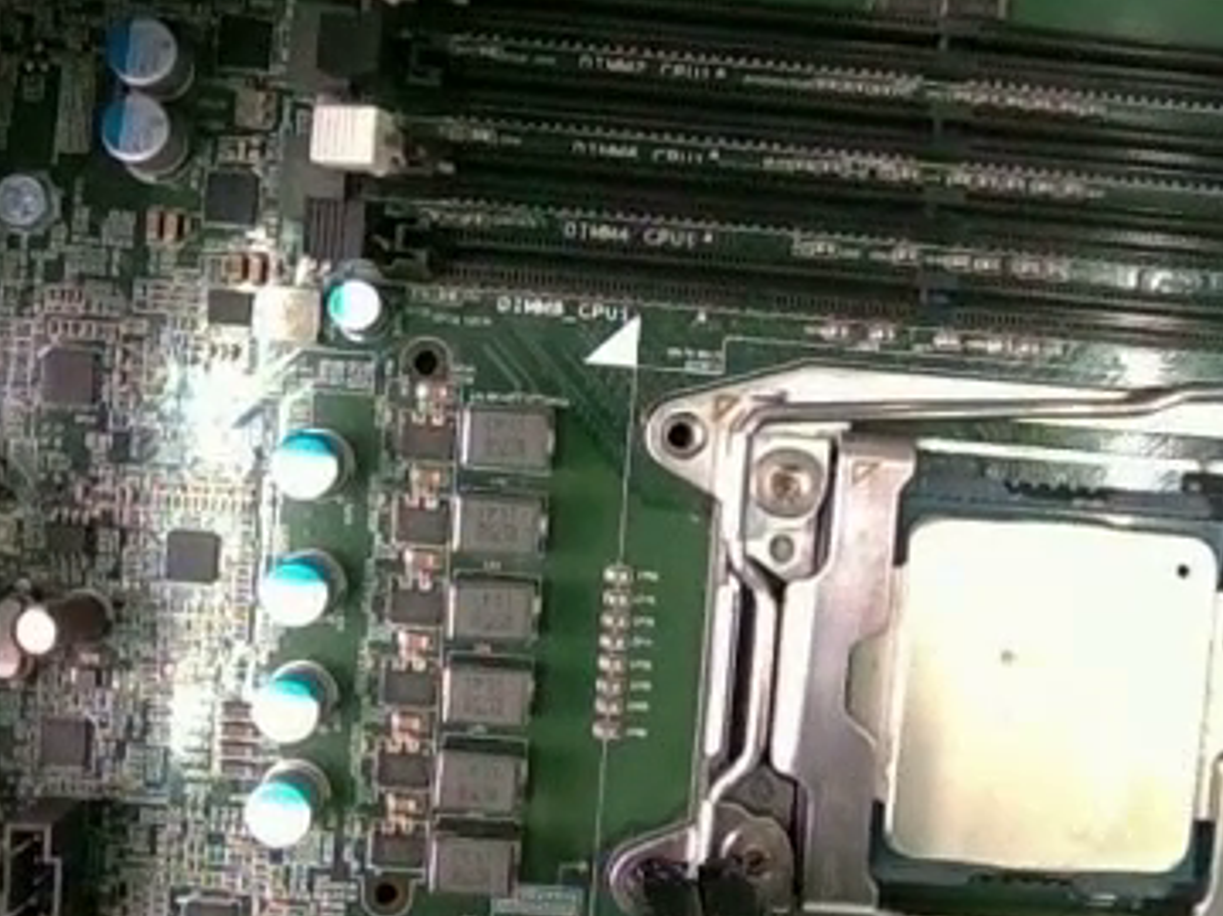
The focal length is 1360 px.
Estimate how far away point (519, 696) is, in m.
0.164
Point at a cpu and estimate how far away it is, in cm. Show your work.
Location: (1054, 699)
Endpoints: (1033, 871), (1058, 521)
Span in pixels = sqrt((1058 - 1033)**2 + (871 - 521)**2) = 351 px
Real span ~ 4.3 cm
Distance = focal length * real span / span in pixels = 1360 * 4.3 / 351 = 16.7 cm
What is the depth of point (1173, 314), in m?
0.170
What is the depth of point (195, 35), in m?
0.166
